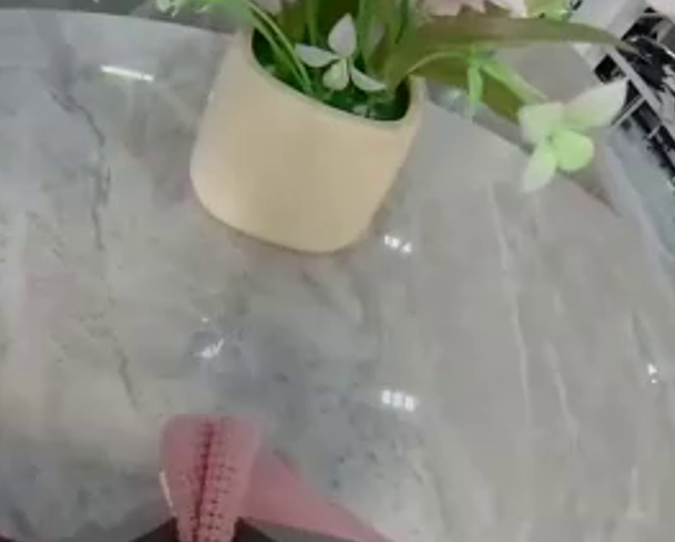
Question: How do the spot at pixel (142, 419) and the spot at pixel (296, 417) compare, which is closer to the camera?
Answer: The spot at pixel (142, 419)

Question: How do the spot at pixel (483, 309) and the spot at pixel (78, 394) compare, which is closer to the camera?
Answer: The spot at pixel (78, 394)

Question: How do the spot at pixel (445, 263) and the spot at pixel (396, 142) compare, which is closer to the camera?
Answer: The spot at pixel (396, 142)

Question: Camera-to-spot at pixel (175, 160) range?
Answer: Approx. 20.1 centimeters

